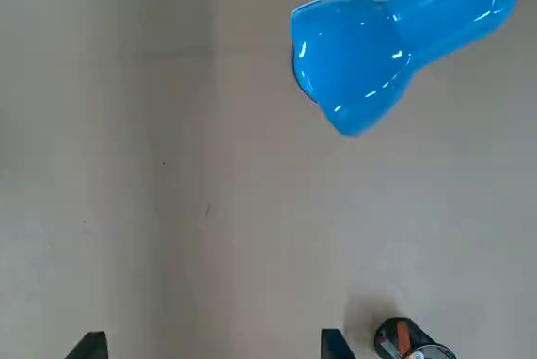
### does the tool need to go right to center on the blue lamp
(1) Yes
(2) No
1

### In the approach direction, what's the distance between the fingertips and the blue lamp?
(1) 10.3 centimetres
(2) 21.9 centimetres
1

